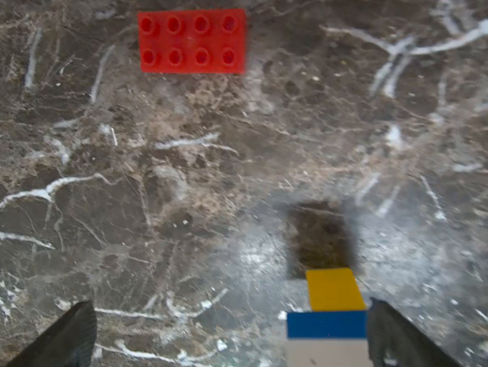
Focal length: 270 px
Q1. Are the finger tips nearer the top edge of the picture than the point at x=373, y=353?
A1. yes

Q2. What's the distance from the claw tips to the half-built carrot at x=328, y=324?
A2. 0.089 meters

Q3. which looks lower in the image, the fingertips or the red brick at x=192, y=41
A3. the fingertips

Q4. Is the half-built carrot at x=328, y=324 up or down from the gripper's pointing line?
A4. down

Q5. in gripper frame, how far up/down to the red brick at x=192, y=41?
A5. 0.076 meters up

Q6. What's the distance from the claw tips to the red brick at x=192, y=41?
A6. 0.134 meters

